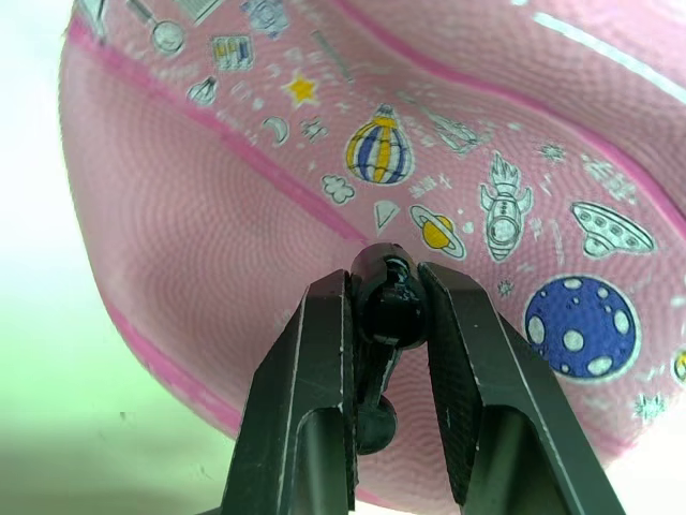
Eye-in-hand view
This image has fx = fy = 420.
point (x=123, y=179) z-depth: 104 millimetres.
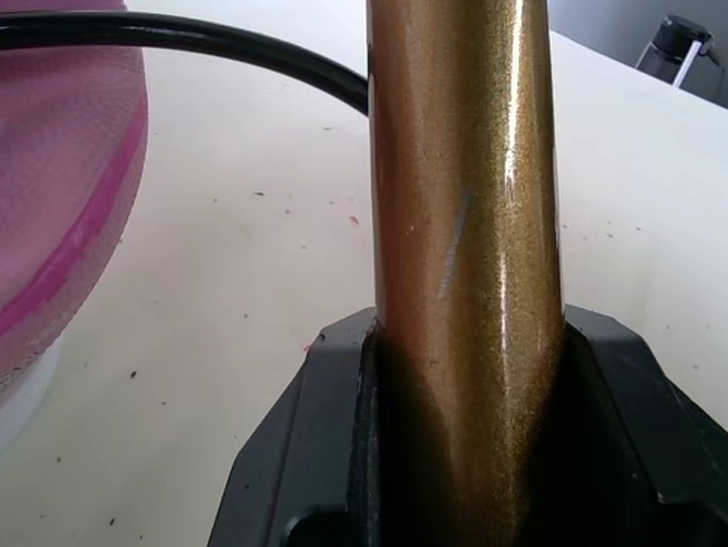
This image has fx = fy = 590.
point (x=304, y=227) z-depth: 245 millimetres.
